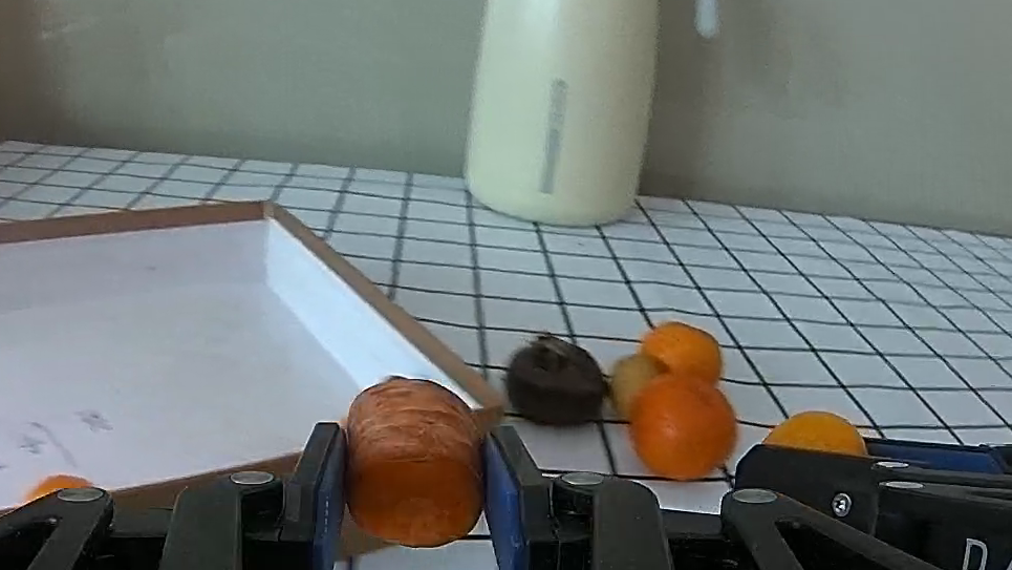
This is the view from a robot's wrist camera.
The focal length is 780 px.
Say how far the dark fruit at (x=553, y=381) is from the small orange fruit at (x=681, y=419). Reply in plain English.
Going straight from the dark fruit at (x=553, y=381) to the small orange fruit at (x=681, y=419) covers 59 millimetres.

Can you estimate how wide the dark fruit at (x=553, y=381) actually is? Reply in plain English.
The span of the dark fruit at (x=553, y=381) from edge to edge is 41 millimetres.

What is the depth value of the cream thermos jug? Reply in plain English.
The cream thermos jug lies at roughly 517 millimetres from the camera.

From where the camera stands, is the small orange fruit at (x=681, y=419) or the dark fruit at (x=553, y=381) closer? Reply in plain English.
Between the small orange fruit at (x=681, y=419) and the dark fruit at (x=553, y=381), the lens is nearest to the small orange fruit.

